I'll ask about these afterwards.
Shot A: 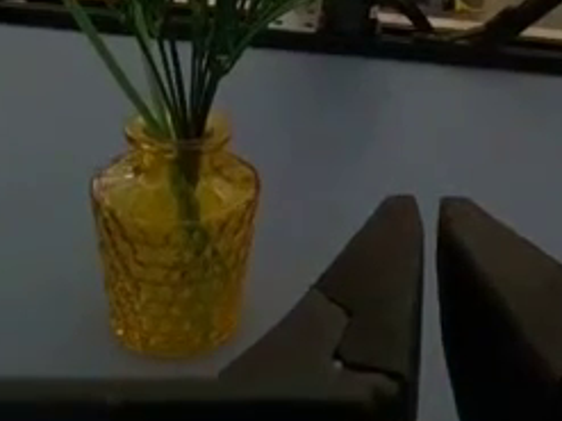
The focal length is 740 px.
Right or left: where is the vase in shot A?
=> left
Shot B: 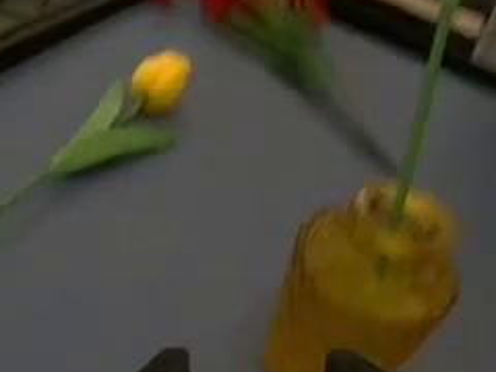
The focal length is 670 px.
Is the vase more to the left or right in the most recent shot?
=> right
